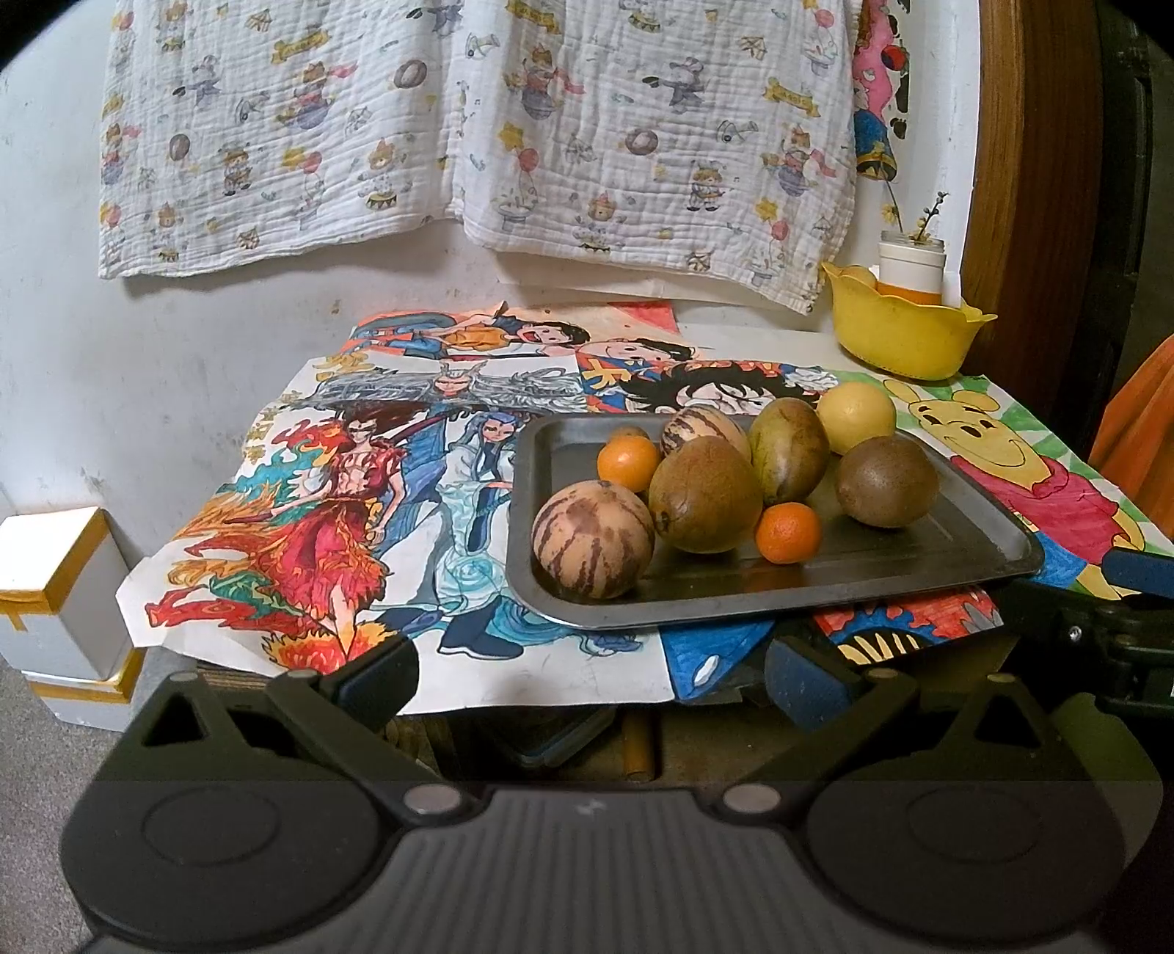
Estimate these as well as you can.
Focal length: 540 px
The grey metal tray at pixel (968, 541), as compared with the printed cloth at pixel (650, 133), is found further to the right in the image.
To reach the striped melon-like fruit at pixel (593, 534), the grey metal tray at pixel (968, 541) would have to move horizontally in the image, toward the left.
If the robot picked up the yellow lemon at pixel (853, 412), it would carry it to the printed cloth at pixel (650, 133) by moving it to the left in the frame.
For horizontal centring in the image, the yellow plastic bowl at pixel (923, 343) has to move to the left.
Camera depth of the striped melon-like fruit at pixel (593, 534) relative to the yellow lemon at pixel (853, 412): closer.
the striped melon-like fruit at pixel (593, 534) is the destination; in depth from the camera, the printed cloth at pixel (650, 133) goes closer
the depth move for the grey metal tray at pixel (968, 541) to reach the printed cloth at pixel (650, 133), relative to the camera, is farther
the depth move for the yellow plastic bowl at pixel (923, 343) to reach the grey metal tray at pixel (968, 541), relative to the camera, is closer
